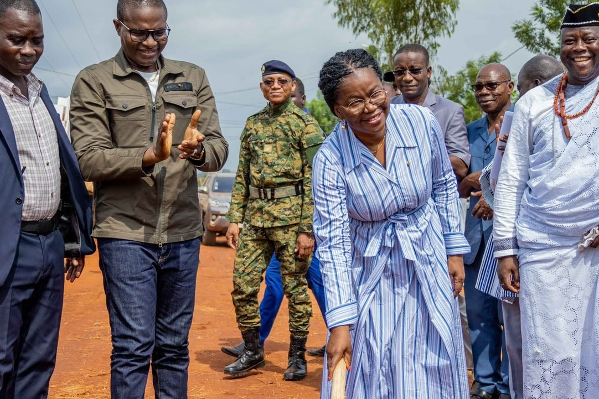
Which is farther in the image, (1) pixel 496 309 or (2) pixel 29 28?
(1) pixel 496 309

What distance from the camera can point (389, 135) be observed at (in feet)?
14.9

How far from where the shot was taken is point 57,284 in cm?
482

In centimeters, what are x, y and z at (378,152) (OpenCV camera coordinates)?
(39, -23, 453)

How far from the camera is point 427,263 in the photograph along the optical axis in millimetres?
4506

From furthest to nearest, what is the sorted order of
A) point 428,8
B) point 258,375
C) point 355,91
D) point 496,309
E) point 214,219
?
point 428,8
point 214,219
point 258,375
point 496,309
point 355,91

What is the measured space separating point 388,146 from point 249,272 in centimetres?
326

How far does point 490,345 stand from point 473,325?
192mm

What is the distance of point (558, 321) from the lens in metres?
4.70

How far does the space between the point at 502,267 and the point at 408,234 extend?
771 mm

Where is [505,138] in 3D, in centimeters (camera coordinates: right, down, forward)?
(125, -37, 559)

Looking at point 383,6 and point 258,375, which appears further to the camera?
point 383,6

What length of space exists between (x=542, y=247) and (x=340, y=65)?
147cm

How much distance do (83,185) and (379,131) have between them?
5.23ft

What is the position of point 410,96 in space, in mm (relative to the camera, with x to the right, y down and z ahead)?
(863, -800, 7220)

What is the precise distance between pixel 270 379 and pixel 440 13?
23318mm

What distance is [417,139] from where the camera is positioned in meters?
4.55

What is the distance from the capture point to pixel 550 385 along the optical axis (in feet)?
15.4

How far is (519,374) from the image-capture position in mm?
5567

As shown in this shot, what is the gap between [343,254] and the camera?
4.42 m

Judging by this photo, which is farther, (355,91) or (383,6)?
(383,6)

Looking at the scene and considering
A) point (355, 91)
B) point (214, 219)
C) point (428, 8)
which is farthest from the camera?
point (428, 8)

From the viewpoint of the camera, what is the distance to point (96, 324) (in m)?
10.4
